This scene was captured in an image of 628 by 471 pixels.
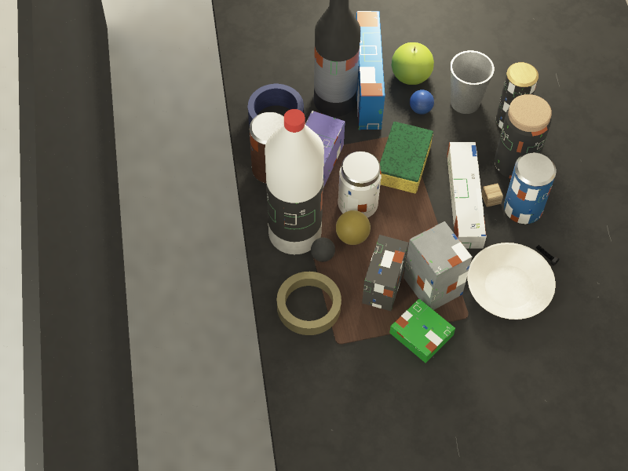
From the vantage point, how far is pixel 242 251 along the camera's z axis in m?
2.570

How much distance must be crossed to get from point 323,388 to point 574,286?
0.445 metres

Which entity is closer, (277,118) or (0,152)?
(277,118)

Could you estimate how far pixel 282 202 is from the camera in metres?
1.717

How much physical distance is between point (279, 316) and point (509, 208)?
1.398 feet

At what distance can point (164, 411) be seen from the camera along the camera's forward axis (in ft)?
7.757

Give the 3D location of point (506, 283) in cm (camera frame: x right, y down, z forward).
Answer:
(31.2, 7.8, 181.9)

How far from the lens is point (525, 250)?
183.1cm

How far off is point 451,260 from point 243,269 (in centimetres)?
92.2

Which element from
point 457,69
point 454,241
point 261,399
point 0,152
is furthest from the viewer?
point 0,152

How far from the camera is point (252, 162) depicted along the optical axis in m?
1.894

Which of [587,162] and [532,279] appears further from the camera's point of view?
[587,162]

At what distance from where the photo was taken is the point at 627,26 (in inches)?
83.26

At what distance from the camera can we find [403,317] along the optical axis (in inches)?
69.15

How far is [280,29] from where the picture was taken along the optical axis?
6.893 feet

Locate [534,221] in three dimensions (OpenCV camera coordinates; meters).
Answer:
(0.368, -0.023, 1.878)

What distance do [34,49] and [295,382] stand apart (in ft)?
2.060
